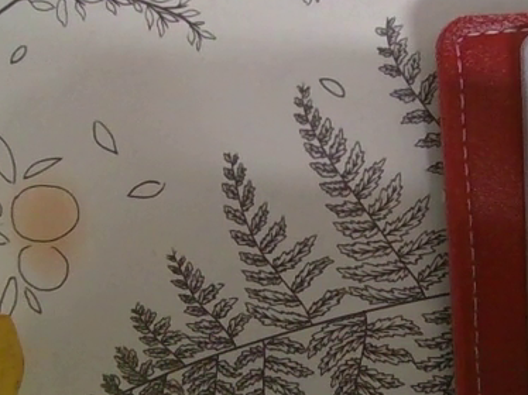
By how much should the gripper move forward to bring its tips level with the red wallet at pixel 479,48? ~0.021 m
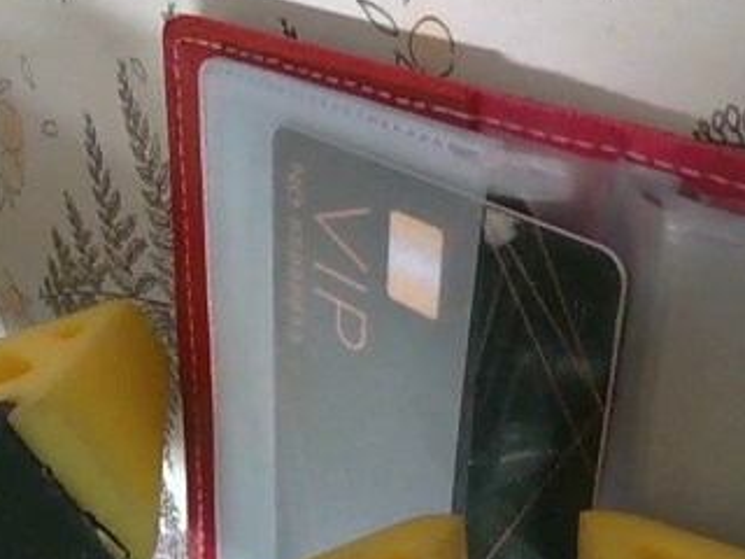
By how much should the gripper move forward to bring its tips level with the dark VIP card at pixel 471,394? ~0.017 m
